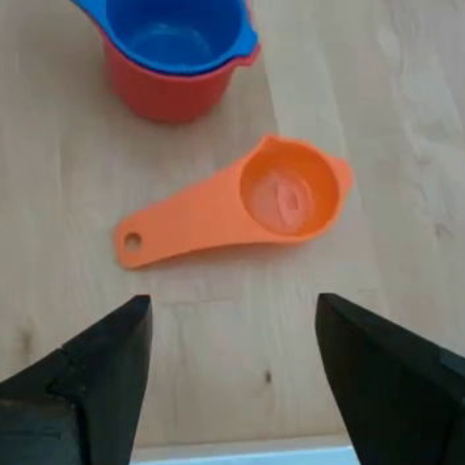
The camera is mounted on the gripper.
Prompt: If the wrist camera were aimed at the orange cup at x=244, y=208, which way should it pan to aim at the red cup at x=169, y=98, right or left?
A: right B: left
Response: B

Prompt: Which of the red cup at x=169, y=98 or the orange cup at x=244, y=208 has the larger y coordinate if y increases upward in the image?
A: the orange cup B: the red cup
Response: B

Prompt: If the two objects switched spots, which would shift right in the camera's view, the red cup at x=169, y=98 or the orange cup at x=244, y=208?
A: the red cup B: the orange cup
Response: A

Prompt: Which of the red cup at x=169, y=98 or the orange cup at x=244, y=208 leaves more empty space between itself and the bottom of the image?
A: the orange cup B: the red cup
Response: B

